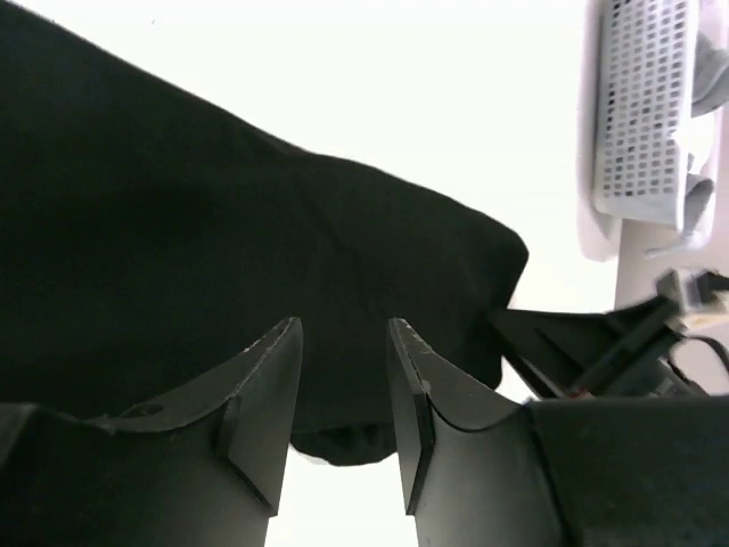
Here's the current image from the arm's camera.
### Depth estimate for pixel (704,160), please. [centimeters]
About 48.3 cm from the camera.

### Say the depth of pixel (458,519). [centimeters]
Roughly 6.4 cm from the viewpoint.

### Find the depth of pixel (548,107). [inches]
The camera is 18.3 in from pixel (548,107).

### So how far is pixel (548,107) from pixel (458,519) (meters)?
Around 0.493 m.

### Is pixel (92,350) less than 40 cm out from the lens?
yes

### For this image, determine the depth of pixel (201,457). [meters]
Pixel (201,457) sits about 0.061 m away.

